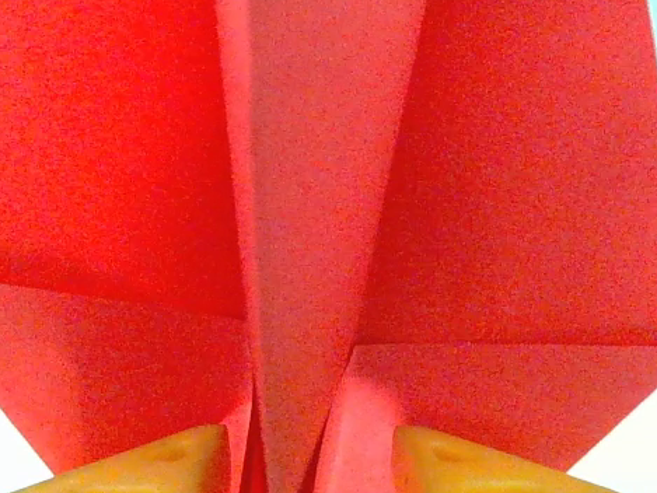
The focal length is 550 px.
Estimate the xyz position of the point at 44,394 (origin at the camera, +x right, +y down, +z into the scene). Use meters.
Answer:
(-0.041, 0.021, 0.077)

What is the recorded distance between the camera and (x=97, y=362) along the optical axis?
77mm

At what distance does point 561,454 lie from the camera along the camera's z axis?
91 millimetres

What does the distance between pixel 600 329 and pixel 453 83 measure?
0.137 ft

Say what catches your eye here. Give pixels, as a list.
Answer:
- paper plane (308,114)

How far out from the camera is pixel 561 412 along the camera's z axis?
87 mm

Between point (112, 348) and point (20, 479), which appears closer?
point (112, 348)

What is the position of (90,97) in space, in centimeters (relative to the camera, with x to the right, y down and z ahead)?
(-3.1, -2.0, 7.1)

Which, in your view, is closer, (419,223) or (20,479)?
(419,223)

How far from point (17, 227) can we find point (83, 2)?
0.030 metres

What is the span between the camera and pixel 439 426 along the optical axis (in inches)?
3.51

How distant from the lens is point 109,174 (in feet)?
0.238

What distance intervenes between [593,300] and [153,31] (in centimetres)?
7.2

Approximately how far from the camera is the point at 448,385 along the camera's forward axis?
8.5 cm

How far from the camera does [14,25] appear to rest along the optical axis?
66 mm

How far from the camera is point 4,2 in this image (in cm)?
6.6

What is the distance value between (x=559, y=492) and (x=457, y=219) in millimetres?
38
